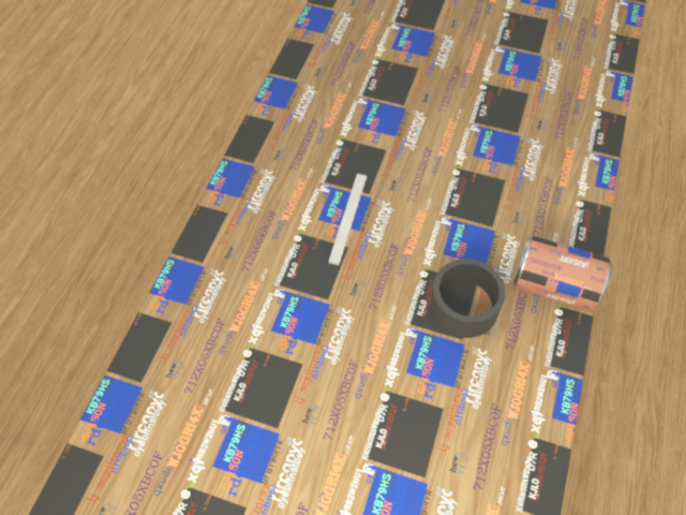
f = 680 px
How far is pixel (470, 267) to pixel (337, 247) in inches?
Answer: Roughly 7.4 inches
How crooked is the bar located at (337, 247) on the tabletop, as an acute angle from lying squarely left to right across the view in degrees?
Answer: Roughly 75°
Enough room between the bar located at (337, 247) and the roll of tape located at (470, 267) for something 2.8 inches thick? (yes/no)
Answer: Yes
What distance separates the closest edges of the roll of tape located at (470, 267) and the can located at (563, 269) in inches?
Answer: Roughly 0.7 inches
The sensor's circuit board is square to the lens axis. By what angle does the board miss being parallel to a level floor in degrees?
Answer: Roughly 31°
